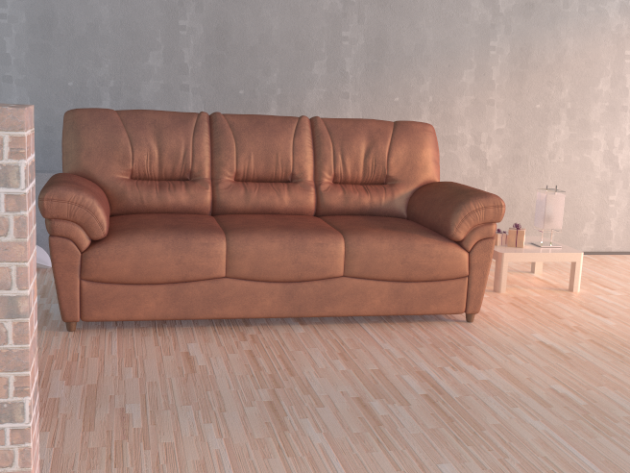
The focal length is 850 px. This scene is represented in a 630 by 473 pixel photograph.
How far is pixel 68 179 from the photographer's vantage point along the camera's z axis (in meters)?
3.98

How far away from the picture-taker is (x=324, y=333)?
3974 millimetres

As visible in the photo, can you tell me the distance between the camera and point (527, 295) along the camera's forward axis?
490 cm

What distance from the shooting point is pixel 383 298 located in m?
4.11

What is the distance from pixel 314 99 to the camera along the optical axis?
5627 mm

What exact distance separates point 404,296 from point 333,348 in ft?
1.83

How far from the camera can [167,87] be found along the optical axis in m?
5.40

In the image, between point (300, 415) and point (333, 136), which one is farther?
point (333, 136)

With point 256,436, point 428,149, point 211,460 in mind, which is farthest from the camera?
point 428,149

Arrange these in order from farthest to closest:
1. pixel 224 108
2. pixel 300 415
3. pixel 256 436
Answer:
pixel 224 108 > pixel 300 415 > pixel 256 436

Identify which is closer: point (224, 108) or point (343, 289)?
point (343, 289)

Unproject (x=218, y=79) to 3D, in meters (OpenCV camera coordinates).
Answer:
(-0.61, -1.00, 5.47)

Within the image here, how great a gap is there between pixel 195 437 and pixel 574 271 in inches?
119

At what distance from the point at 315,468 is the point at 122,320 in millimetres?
1589

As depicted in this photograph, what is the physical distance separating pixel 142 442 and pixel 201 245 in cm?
131

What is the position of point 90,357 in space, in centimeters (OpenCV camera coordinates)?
(-91, 49, 350)

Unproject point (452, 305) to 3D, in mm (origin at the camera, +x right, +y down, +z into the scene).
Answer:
(683, 340, 4197)

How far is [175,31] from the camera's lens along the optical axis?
17.6ft

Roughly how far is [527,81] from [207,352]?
11.2ft

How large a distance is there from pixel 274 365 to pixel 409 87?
2861mm

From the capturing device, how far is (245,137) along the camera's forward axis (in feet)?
15.0

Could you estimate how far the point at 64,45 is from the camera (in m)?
5.23
